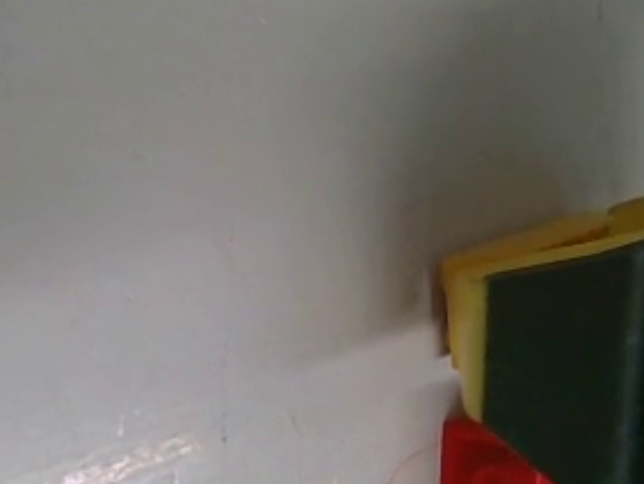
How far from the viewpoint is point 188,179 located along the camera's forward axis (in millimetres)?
194

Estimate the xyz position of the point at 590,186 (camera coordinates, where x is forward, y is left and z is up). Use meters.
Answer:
(0.297, -0.083, 0.017)

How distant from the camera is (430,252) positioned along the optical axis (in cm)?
24.8

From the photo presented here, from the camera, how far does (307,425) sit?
22.1cm

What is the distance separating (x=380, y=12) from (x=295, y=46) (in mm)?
29

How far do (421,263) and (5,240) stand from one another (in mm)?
118

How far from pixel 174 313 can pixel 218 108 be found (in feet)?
0.151

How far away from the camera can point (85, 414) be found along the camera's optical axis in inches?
7.07

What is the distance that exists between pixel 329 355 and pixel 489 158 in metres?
0.078

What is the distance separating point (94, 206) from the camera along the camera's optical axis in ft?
0.588

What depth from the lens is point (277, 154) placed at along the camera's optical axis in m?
0.211

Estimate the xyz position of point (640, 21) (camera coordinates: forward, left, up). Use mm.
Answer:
(310, -101, 70)

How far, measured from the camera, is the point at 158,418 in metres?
0.192

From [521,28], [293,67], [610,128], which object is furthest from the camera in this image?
[610,128]

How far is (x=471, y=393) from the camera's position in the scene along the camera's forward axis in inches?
8.44

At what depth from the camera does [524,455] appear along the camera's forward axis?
205 millimetres

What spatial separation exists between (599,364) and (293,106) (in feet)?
0.289

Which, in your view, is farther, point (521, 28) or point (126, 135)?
point (521, 28)

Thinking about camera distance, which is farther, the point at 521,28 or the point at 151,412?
the point at 521,28

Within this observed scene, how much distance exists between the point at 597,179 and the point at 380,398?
111mm

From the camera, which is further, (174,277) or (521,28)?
(521,28)

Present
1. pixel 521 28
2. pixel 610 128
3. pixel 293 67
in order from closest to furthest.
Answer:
pixel 293 67, pixel 521 28, pixel 610 128

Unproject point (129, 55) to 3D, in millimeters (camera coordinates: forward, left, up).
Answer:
(184, 40, 38)
